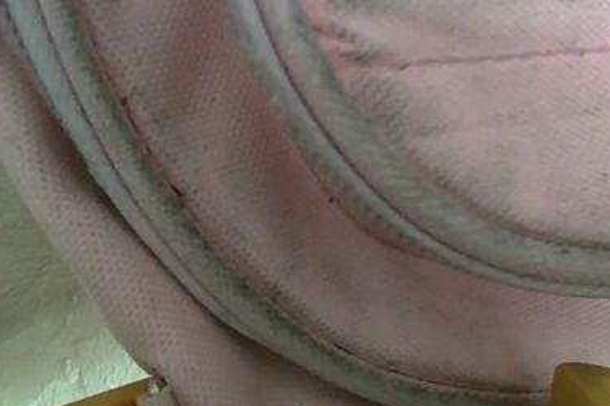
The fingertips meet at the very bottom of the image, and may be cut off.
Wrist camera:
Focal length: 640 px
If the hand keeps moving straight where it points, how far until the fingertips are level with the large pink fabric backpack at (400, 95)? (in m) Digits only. 0.011
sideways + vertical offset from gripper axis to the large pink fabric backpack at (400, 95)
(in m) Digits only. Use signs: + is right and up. 0.004, 0.043
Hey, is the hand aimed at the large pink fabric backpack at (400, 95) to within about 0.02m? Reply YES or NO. NO
